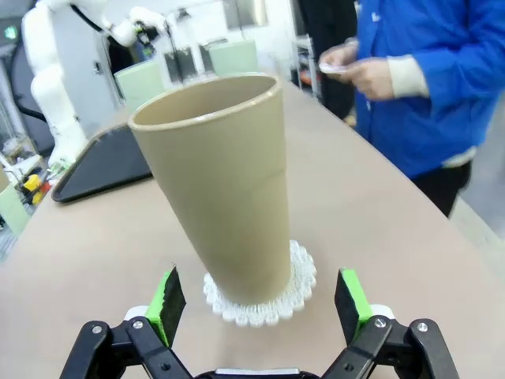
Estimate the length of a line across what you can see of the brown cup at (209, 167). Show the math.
Real span ≈ 14.9 cm
Edges: (203, 83), (219, 287)
Apparent span = √((219 - 203)² + (287 - 83)²) = 205 px
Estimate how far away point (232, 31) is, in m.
3.92
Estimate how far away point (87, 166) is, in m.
0.54
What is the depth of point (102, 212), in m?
0.38
